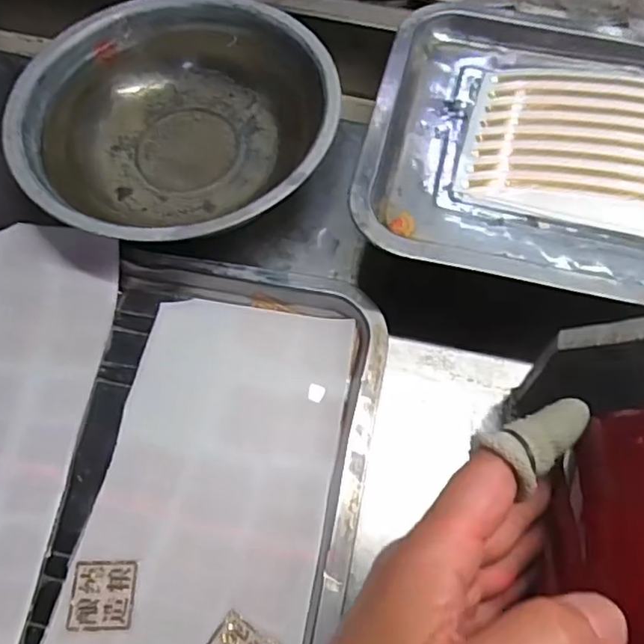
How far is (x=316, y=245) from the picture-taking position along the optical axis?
0.400 m

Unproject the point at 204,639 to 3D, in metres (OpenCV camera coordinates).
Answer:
(-0.057, 0.155, 0.290)

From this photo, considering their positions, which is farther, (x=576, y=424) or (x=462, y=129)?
(x=462, y=129)

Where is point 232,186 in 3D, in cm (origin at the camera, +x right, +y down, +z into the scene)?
(-6.0, -9.2, 41.0)

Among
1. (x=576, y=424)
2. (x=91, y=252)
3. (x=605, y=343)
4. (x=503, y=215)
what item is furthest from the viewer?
(x=91, y=252)

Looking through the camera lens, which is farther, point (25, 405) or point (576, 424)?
point (25, 405)

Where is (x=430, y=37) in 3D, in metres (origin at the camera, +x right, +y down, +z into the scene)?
(0.072, -0.190, 0.400)

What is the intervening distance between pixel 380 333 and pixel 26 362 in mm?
216

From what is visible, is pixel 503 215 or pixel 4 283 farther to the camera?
pixel 4 283

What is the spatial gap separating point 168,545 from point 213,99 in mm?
308

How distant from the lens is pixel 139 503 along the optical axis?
1.065 feet

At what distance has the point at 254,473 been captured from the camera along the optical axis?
32.9 centimetres

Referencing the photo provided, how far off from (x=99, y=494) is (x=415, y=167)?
0.844 ft

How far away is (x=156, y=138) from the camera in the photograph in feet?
1.416

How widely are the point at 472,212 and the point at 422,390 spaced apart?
0.349ft

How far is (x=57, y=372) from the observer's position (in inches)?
14.28

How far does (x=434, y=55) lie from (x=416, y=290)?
15.6cm

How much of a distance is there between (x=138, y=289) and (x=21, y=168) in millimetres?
99

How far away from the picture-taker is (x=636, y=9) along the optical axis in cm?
44.2

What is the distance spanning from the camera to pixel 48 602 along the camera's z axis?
0.307 metres

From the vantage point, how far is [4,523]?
0.324 meters

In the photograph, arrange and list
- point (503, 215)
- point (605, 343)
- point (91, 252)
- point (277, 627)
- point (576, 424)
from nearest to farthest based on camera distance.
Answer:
1. point (576, 424)
2. point (605, 343)
3. point (277, 627)
4. point (503, 215)
5. point (91, 252)

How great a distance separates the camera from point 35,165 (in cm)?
38.1
